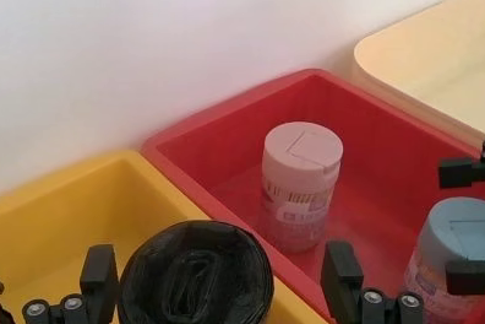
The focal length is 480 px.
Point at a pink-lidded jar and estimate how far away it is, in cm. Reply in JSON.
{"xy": [303, 151], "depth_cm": 30.2}
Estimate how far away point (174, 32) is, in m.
0.327
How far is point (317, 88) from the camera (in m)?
0.397
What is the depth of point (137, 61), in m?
0.320
